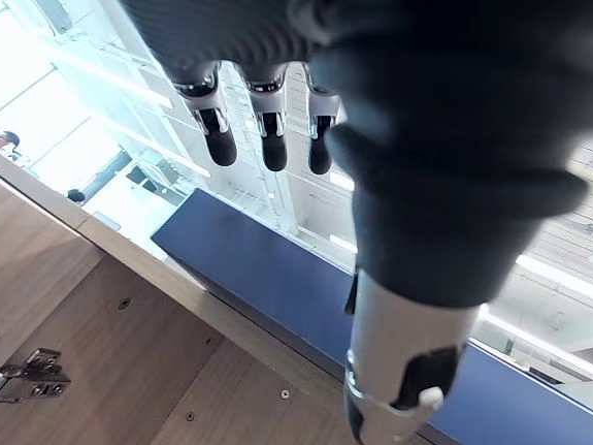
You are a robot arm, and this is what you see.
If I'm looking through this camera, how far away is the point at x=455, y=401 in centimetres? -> 13.5 centimeters
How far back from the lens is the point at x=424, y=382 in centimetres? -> 7.2 centimeters
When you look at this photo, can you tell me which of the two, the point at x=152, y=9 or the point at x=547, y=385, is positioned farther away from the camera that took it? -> the point at x=547, y=385
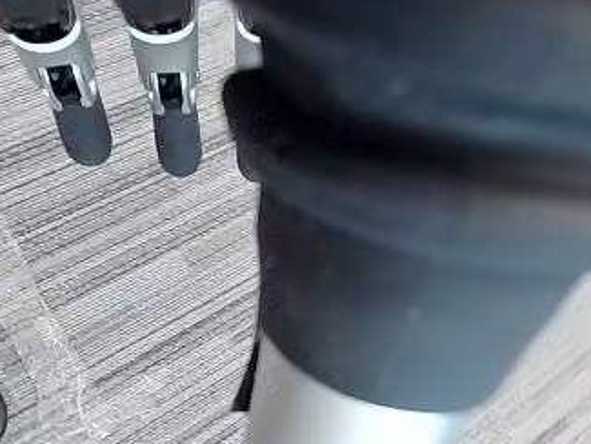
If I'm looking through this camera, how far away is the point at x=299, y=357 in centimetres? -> 7.0 centimeters
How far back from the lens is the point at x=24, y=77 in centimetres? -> 57.6 centimeters
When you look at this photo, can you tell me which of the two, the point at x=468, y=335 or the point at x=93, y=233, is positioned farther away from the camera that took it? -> the point at x=93, y=233
